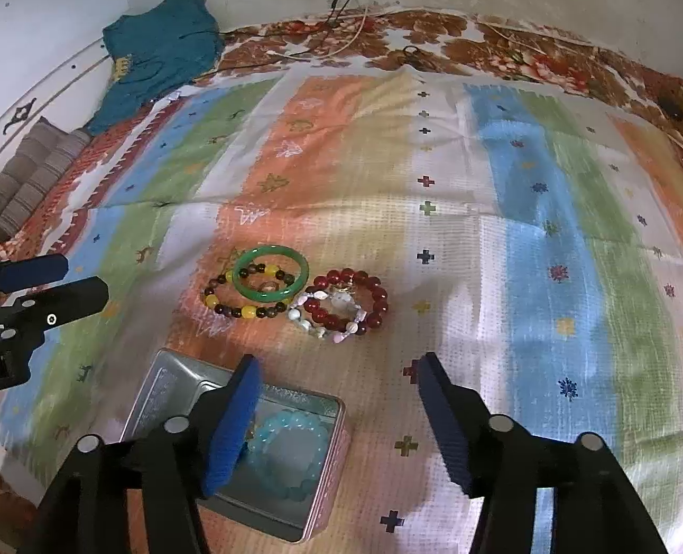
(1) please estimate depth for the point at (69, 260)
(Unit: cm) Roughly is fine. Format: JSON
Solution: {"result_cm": 37}
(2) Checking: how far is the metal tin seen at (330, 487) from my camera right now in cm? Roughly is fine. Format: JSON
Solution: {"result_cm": 16}
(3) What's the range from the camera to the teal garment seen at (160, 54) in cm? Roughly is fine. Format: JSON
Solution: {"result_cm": 67}
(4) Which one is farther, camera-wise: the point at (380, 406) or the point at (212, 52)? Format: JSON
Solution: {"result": "point at (212, 52)"}
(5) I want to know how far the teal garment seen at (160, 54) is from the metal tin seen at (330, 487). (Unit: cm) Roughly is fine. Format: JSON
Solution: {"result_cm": 106}
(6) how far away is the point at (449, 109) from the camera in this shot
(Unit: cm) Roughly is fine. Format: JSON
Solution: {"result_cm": 45}
